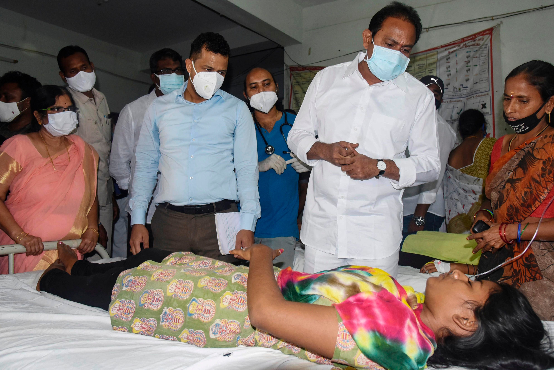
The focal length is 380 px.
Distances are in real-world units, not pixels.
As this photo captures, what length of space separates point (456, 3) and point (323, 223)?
4.44 meters

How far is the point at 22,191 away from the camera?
8.38ft

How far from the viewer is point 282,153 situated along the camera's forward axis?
2668mm

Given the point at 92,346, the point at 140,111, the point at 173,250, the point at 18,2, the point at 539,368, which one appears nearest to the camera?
the point at 539,368

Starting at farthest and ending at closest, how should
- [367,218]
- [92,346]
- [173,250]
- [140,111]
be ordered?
[140,111]
[173,250]
[367,218]
[92,346]

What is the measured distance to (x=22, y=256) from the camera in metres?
2.51

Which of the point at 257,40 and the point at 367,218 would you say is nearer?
the point at 367,218

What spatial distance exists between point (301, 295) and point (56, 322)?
1.12m

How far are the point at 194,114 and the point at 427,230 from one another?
227 cm

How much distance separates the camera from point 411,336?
121 centimetres

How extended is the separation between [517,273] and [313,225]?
101cm

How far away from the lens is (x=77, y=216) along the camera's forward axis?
2727mm

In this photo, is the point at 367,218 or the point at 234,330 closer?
the point at 234,330

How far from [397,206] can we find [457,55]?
12.6ft

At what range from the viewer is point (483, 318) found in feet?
4.25

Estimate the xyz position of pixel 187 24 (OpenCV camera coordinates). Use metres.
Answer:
(-1.73, -3.08, 7.30)

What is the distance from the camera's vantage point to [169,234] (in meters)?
2.16

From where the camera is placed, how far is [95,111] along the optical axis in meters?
3.59

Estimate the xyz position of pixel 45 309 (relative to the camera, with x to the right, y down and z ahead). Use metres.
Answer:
(-1.12, 0.60, 1.84)

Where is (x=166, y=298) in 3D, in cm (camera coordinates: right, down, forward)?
(-46, 47, 157)

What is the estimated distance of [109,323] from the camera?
5.69 feet

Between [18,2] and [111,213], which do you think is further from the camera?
[18,2]

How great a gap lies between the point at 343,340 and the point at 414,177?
0.90 m
